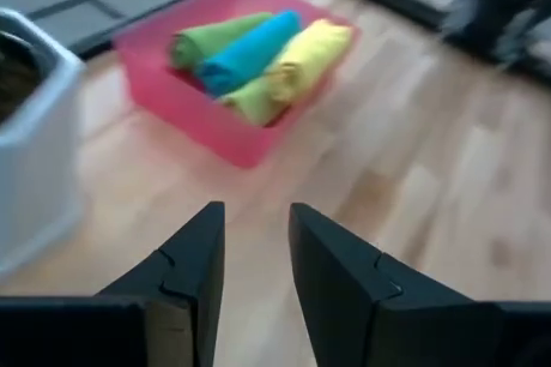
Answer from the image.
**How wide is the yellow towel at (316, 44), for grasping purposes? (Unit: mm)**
about 47 millimeters

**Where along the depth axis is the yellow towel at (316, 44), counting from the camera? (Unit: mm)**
about 401 millimeters

